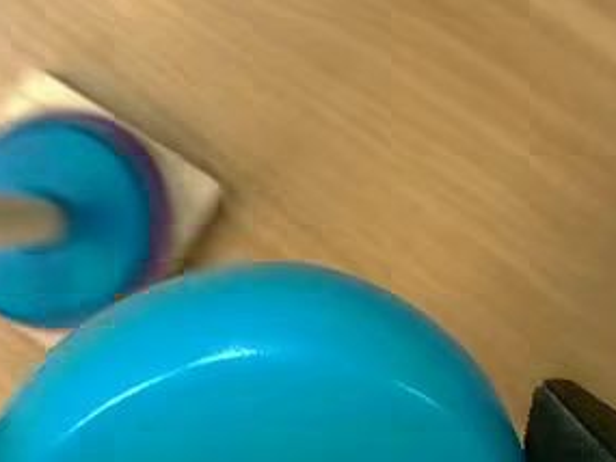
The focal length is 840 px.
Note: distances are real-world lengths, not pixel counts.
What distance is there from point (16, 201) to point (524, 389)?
21.7cm

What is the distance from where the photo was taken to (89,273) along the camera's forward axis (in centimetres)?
26.6

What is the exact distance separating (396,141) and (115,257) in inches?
5.05

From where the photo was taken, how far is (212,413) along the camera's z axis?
80 mm

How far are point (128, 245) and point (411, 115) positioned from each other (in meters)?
0.132

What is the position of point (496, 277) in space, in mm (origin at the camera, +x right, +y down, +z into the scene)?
(74, 18, 346)

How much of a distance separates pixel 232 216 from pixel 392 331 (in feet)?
0.815

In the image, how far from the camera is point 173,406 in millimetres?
79

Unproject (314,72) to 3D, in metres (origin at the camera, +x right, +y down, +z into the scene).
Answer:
(0.003, -0.064, 0.334)

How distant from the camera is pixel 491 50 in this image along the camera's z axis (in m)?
0.343

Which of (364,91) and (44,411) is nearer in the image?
(44,411)

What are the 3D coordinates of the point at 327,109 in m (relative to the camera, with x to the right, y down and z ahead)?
(0.008, -0.049, 0.335)

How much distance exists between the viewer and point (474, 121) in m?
0.343

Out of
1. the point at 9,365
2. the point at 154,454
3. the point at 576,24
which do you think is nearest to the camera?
the point at 154,454

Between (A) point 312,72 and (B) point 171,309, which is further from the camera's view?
(A) point 312,72

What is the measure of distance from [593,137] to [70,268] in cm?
21.5

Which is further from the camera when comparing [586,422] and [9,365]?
[9,365]

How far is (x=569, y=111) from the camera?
34.8 cm

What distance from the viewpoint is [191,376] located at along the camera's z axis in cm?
7.8

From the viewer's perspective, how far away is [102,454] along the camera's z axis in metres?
0.079

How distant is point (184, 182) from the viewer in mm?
310

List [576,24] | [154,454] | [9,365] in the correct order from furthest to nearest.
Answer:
[576,24] > [9,365] > [154,454]

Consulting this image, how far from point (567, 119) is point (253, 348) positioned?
0.296 metres
